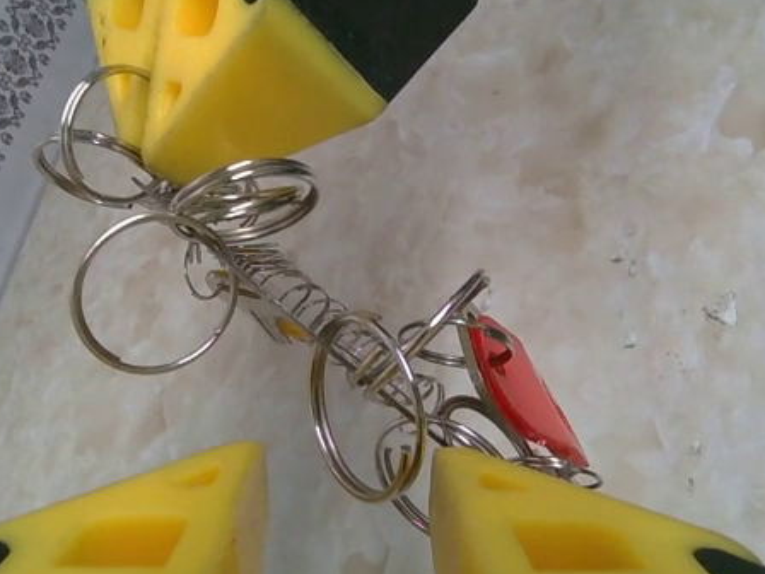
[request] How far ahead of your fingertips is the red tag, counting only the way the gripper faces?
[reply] Around 3.0 cm forward.
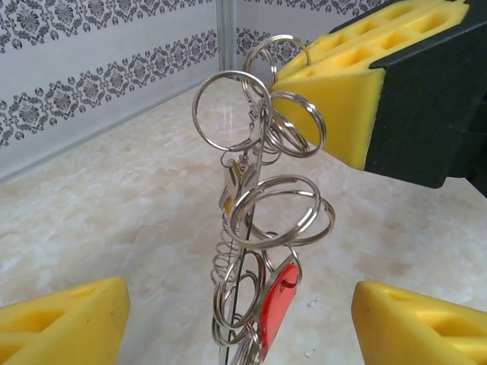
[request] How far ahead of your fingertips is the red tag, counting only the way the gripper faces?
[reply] Around 0.7 cm forward.
